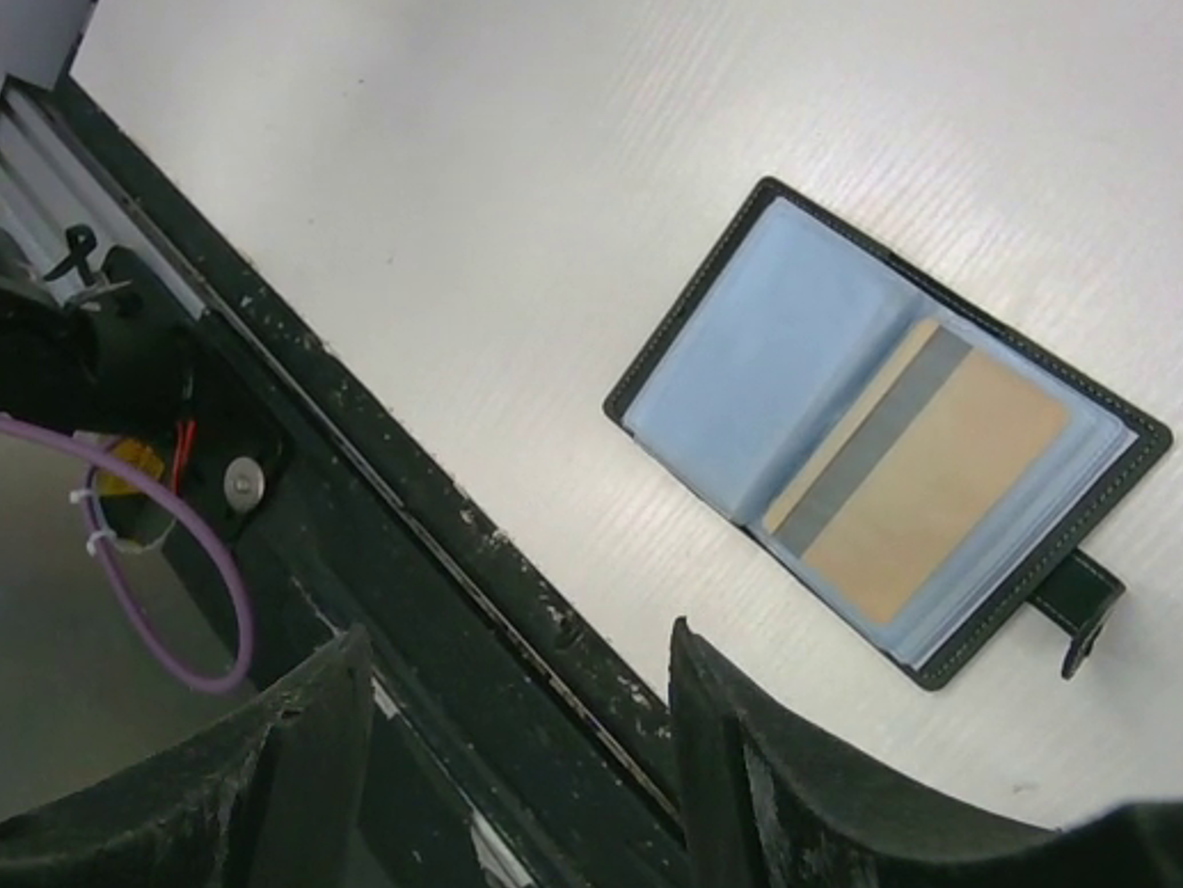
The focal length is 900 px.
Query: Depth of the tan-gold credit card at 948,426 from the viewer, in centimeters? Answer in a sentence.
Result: Seen from the camera, the tan-gold credit card at 948,426 lies at a depth of 27.8 cm.
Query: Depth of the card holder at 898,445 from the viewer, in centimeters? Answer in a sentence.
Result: Seen from the camera, the card holder at 898,445 lies at a depth of 28.6 cm.
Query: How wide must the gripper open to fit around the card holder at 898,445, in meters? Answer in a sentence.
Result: The true width of the card holder at 898,445 is 0.102 m.
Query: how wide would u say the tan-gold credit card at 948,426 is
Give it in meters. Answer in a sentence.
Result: A grasp on the tan-gold credit card at 948,426 requires a jaw opening of about 0.053 m.
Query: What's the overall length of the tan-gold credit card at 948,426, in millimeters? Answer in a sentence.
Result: The longest visible dimension of the tan-gold credit card at 948,426 is 87 mm.
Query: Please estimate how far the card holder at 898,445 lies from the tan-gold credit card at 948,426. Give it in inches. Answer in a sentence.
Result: The Euclidean distance from the card holder at 898,445 to the tan-gold credit card at 948,426 measures 0.6 in.
